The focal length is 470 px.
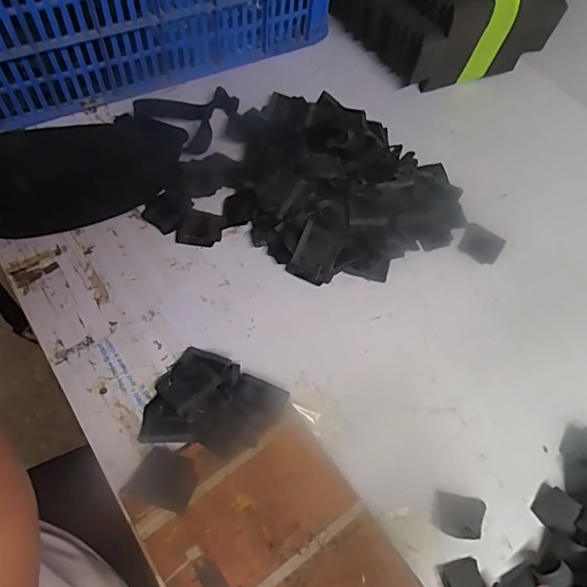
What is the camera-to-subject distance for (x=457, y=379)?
52.3 cm

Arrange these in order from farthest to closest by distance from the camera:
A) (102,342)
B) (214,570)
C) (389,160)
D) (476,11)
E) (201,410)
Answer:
(476,11) → (389,160) → (102,342) → (201,410) → (214,570)

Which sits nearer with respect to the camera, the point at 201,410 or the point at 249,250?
the point at 201,410

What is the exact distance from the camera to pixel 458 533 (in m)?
0.440

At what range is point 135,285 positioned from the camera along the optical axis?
54.7cm

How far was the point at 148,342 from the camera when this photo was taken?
20.20 inches

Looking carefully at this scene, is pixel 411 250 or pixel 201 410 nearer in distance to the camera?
pixel 201 410

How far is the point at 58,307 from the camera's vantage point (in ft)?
1.722

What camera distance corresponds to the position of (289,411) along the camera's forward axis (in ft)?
1.555

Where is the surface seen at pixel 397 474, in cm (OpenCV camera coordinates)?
(10.3, 18.0, 46.5)

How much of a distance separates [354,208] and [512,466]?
32.5cm

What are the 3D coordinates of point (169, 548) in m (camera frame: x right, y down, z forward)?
(-0.109, 0.223, 0.410)

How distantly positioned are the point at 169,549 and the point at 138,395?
0.488ft

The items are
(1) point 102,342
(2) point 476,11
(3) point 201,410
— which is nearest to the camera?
(3) point 201,410

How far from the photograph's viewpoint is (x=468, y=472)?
18.62 inches

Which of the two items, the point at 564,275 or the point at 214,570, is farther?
the point at 564,275

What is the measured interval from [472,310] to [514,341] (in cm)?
6.0

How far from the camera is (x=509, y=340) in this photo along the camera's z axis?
557 mm

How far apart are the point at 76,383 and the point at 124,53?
463 mm

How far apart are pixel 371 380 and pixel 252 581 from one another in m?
0.224

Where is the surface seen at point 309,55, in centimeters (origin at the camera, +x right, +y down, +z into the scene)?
(2.7, -40.7, 79.8)

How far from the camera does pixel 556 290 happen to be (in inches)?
23.56

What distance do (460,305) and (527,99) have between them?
0.427 meters
